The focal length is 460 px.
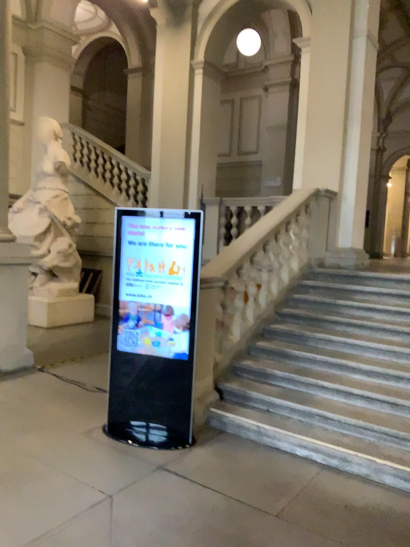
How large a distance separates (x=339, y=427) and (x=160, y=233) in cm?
206

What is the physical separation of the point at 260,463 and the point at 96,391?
1977 millimetres

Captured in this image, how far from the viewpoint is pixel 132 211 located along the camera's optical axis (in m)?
3.69

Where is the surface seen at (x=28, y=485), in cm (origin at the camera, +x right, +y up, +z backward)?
(-111, -133, -286)

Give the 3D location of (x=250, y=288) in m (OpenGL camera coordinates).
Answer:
(0.46, -0.17, -4.78)

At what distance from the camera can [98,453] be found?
3338 millimetres

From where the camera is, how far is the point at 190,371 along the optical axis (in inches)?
144

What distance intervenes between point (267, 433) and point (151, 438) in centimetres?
90

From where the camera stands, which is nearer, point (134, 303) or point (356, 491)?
point (356, 491)

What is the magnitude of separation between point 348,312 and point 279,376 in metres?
1.18

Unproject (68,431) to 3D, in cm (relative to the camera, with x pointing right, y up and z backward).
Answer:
(-110, -128, -366)

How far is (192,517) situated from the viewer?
8.64 feet

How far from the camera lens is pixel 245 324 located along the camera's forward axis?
4738mm

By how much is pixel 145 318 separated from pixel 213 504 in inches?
57.9

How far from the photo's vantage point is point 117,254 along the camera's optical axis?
3.69m

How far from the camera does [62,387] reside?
464 cm

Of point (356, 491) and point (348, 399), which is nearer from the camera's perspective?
point (356, 491)

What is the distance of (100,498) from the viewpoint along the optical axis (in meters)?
2.76

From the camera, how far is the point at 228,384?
4.28 metres

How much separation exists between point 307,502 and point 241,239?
8.44 ft
